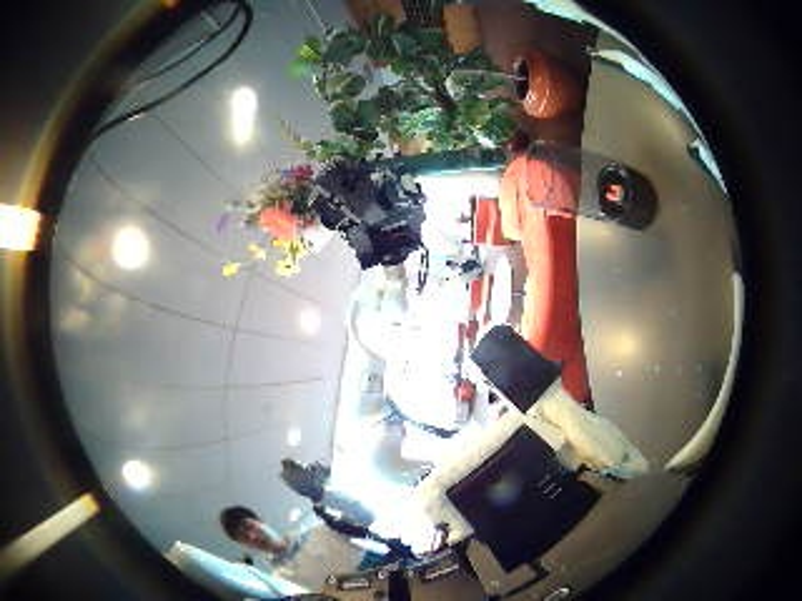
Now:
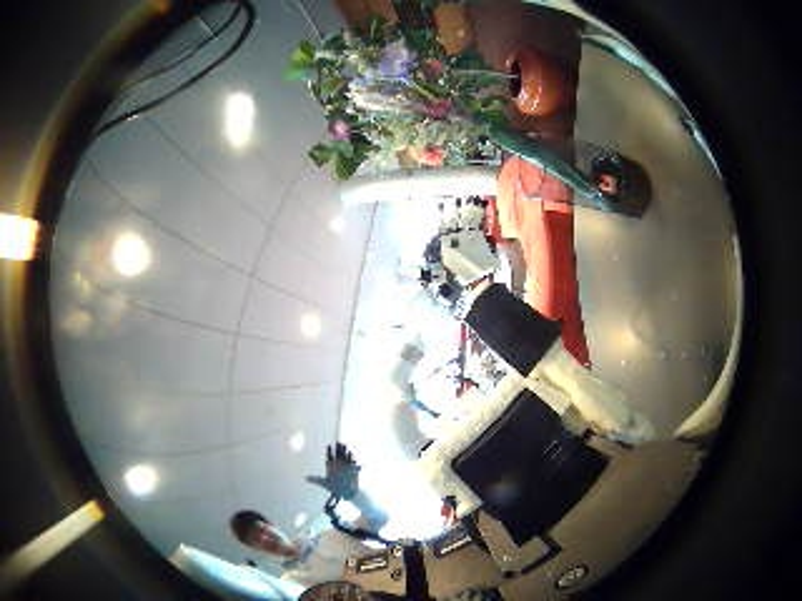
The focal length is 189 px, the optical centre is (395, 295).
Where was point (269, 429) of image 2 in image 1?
[266, 425]
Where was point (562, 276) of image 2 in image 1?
[562, 282]
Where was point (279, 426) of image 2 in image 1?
[276, 423]
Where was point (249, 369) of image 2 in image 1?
[248, 365]
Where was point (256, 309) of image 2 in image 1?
[256, 305]
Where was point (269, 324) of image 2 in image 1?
[268, 320]
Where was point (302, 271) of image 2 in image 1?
[302, 268]
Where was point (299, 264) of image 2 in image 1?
[300, 260]
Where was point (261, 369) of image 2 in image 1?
[260, 365]
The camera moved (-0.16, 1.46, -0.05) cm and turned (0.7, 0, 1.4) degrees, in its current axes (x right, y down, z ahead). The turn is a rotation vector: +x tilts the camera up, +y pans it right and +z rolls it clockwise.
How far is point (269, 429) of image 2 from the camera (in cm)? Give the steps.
Same point in image 1: (266, 425)
Lens distortion: too large to triangulate
Estimated depth ≈ 162.3 cm
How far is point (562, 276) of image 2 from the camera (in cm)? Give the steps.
Same point in image 1: (562, 282)
Lens distortion: too large to triangulate
Estimated depth ≈ 71.2 cm
